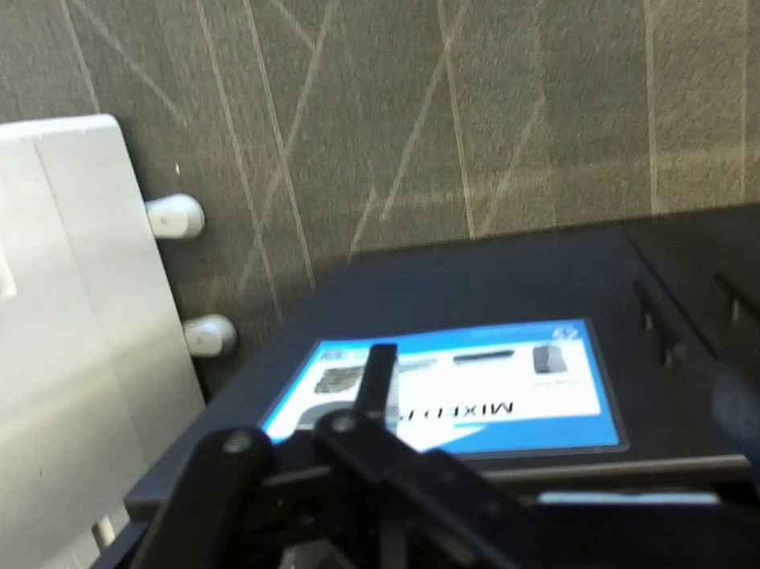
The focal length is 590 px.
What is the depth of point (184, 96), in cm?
100.9
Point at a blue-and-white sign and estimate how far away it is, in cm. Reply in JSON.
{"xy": [494, 424], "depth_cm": 44.4}
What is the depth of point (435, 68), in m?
0.948
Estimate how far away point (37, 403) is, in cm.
76.9
